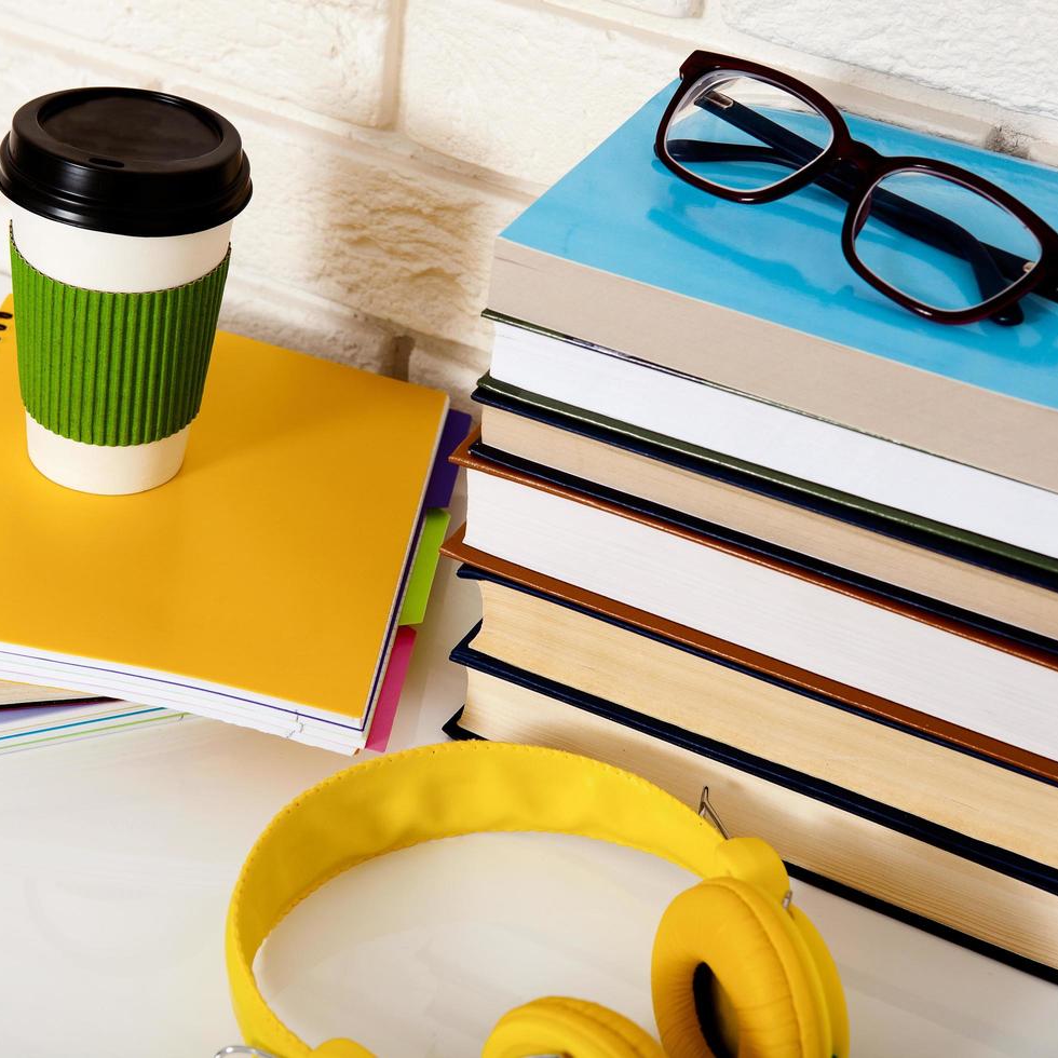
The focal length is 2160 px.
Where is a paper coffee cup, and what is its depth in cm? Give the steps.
Pixel: (118, 276)
Opposite edges: (105, 492), (126, 90)
Apparent span = sqrt((126 - 105)^2 + (492 - 90)^2) = 403 px
True span: about 13.1 cm
Depth = focal length * true span / apparent span = 2160 * 13.1 / 403 = 70.2 cm
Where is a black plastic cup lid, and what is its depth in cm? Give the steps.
Pixel: (123, 162)
Opposite edges: (0, 152), (247, 175)
Apparent span = sqrt((247 - 0)^2 + (175 - 152)^2) = 248 px
True span: about 7.9 cm
Depth = focal length * true span / apparent span = 2160 * 7.9 / 248 = 68.8 cm
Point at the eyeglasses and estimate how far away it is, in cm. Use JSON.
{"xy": [885, 197], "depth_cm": 64.7}
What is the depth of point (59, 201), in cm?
67.6
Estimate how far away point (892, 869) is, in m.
0.666
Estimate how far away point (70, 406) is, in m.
0.724
